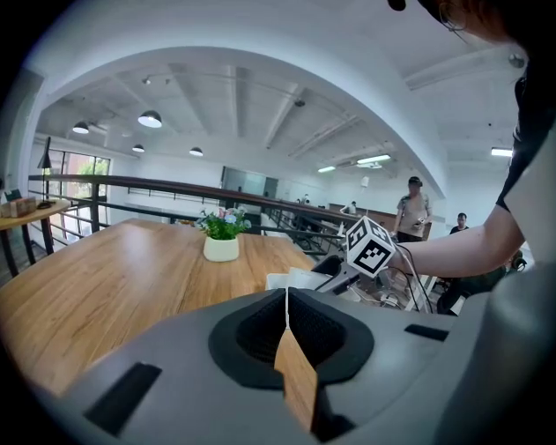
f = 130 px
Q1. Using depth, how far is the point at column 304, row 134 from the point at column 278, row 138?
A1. approx. 4.4 feet

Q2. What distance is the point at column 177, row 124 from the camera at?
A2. approx. 14.3 feet

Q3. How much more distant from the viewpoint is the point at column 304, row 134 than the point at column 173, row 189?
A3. approx. 12.0 feet

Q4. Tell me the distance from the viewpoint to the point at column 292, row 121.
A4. approx. 12.3 feet

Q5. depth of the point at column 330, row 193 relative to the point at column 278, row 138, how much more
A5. approx. 3.5 feet

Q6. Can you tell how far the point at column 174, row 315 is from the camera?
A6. approx. 0.6 feet

